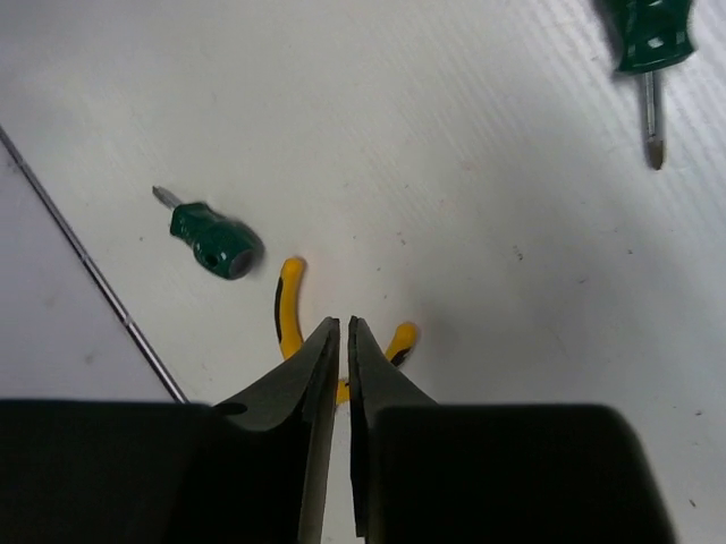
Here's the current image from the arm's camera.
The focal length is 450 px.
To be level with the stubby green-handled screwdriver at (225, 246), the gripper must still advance 3.9 in.
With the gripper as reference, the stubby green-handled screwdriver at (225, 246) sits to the left.
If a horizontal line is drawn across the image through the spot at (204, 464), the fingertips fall above it.
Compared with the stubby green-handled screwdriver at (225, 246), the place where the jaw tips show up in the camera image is lower.
